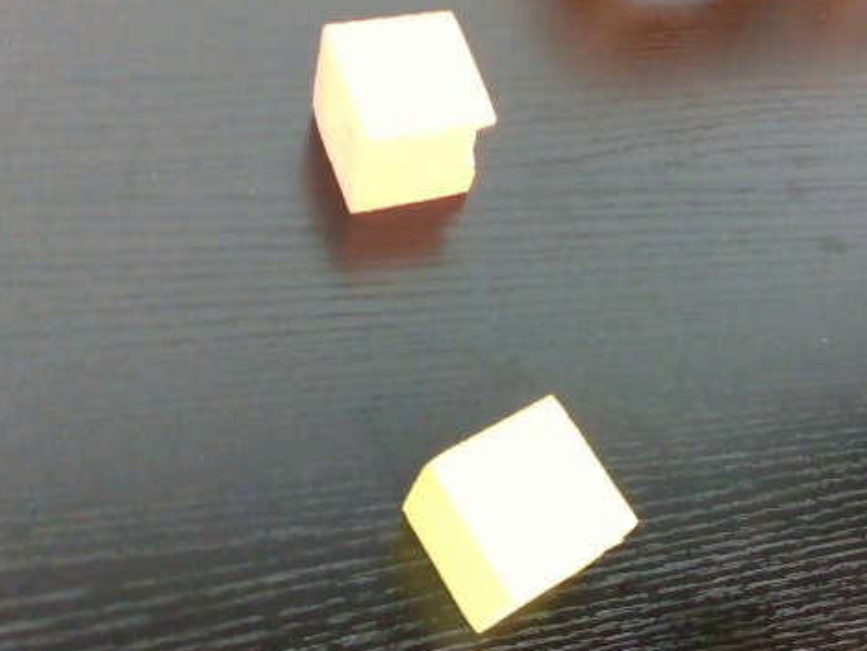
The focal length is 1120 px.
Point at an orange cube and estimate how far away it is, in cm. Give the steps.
Pixel: (397, 108)
Edges: (387, 17), (420, 201)
Apparent span = √((420 - 387)² + (201 - 17)²) = 187 px
Real span ≈ 5.1 cm
Depth = focal length × real span / apparent span = 1120 × 5.1 / 187 = 30.5 cm
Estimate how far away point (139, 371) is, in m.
0.281
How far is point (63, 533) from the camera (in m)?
0.258
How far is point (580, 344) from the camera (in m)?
0.319
